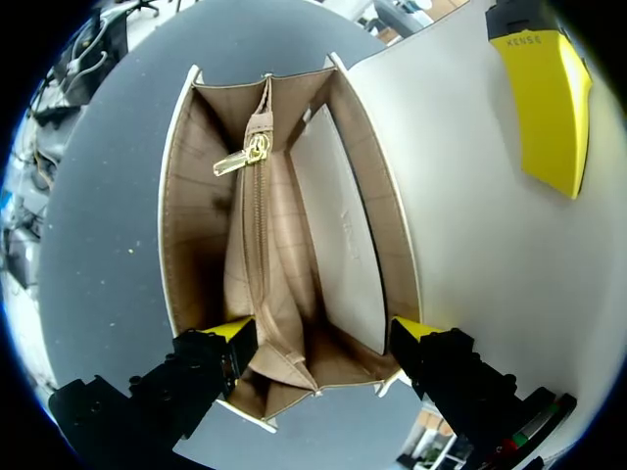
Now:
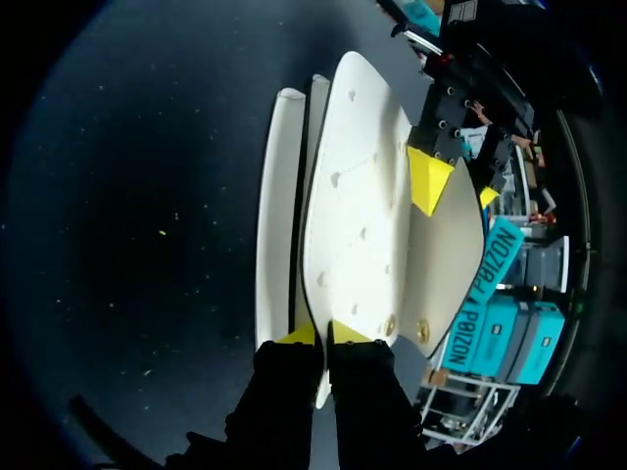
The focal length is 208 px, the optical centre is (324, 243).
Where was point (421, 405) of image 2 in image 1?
[440, 450]
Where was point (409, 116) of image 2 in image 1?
hidden
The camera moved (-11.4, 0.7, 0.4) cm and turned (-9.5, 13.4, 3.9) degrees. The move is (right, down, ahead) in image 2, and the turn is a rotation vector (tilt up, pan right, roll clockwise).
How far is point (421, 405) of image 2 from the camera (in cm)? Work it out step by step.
Same point in image 1: (440, 450)
Lens distortion: too large to triangulate
Depth ~ 223.8 cm
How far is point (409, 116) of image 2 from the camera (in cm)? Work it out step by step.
Same point in image 1: hidden, so can't triangulate
Depth ~ 27.5 cm
